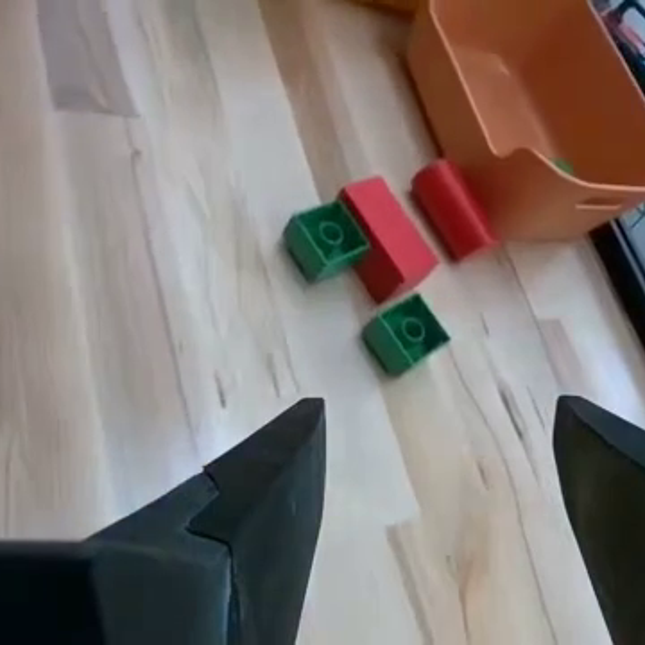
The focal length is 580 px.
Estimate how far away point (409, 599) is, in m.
0.260
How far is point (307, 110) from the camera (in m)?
0.364
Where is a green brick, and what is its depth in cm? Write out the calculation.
Pixel: (402, 334)
Opposite edges: (375, 354), (433, 315)
Size in the image = sqrt((433 - 375)**2 + (354 - 315)**2) = 70 px
Physical size ~ 3.8 cm
Distance from the camera = focal length * physical size / size in the image = 580 * 3.8 / 70 = 31.5 cm
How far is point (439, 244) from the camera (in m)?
0.369
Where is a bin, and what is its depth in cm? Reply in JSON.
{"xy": [538, 110], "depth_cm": 47.5}
